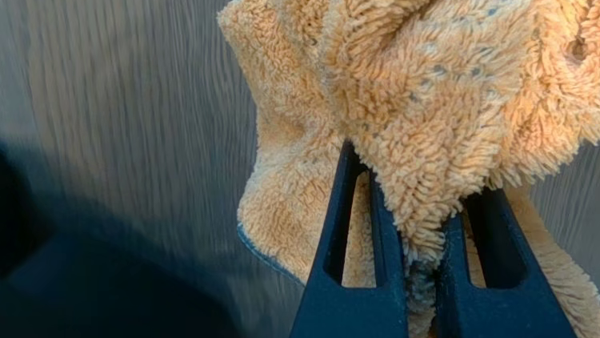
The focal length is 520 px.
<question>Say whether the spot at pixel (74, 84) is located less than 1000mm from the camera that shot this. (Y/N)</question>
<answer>Y</answer>
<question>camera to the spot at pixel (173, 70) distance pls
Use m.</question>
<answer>About 0.426m</answer>
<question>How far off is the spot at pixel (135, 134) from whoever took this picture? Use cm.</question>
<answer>About 46.3cm</answer>
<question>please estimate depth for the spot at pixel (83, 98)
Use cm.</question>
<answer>About 44.9cm</answer>
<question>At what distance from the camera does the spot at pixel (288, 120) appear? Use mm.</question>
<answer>About 136mm</answer>
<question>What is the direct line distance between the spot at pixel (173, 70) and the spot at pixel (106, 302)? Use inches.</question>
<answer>About 7.5in</answer>
